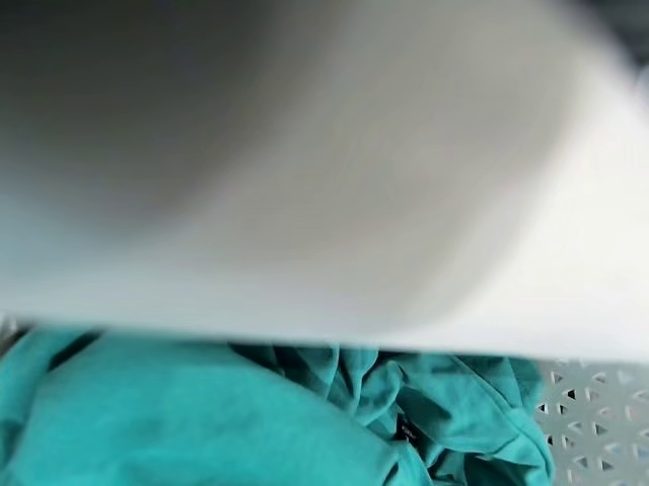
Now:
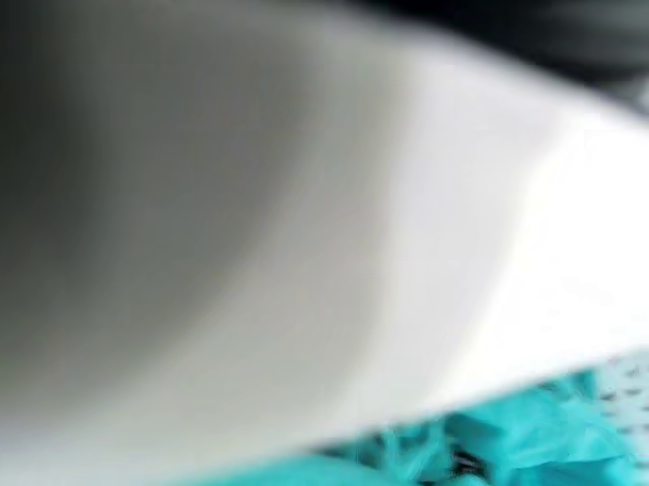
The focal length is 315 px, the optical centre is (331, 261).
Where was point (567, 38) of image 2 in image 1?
out of view
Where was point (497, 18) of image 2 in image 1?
out of view
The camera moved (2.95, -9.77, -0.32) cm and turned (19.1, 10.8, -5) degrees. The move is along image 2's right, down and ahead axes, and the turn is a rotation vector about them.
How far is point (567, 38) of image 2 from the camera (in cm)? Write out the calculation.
Same point in image 1: out of view, so can't triangulate
Estimated depth: about 13.2 cm
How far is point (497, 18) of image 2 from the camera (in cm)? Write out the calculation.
Same point in image 1: out of view, so can't triangulate
Estimated depth: about 12.1 cm
